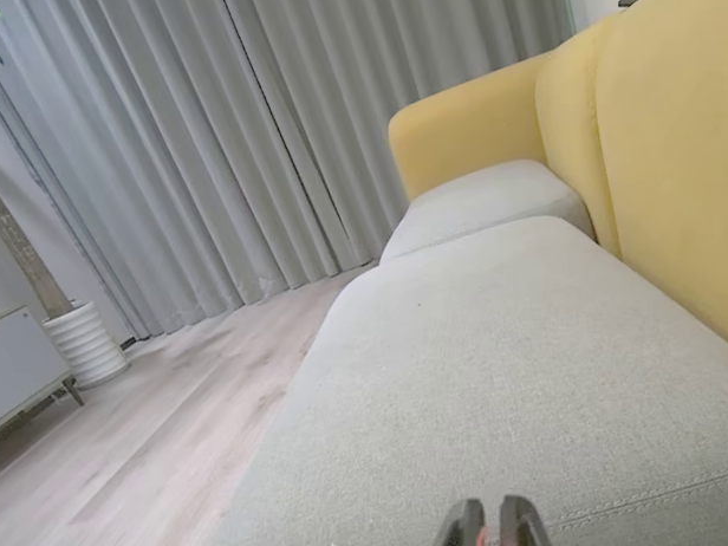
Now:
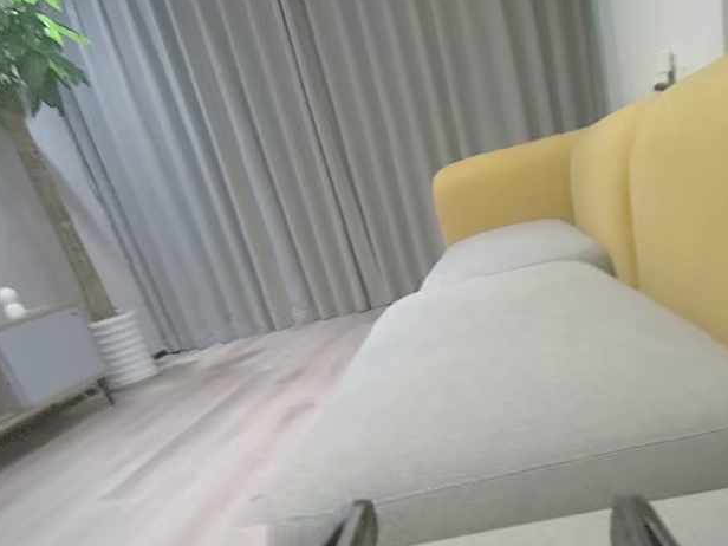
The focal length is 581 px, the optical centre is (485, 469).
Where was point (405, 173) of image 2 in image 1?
[361, 122]
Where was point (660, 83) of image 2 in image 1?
[623, 0]
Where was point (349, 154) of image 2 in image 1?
[297, 105]
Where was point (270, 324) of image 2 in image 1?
[237, 299]
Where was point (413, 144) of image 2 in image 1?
[365, 90]
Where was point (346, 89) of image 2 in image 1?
[285, 32]
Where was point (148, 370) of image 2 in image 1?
[115, 363]
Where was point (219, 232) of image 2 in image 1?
[170, 206]
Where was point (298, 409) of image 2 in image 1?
[268, 399]
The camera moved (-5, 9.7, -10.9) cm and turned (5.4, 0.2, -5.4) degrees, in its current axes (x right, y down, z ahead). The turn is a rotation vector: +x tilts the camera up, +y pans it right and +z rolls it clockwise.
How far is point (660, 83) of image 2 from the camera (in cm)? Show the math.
In image 1: (623, 0)
Lens distortion: too large to triangulate
Estimated depth ~ 203.5 cm
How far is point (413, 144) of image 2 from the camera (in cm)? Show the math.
In image 1: (365, 90)
Lens distortion: small
Corrected for the turn = (365, 90) rotated by (-5.4, -0.2, 5.4) degrees = (401, 155)
Parallax in x = 401 - 413 = -12 px
Pixels from centre = 401 - 485 = -84 px
Depth = (focal length * move right - pixels from centre * move ahead) / parallax = (581 * (-5) - (-84) * (-10.9)) / (-12) = (-2905 - 915.6) / (-12) = -3820.6 / (-12) = 318.4 cm
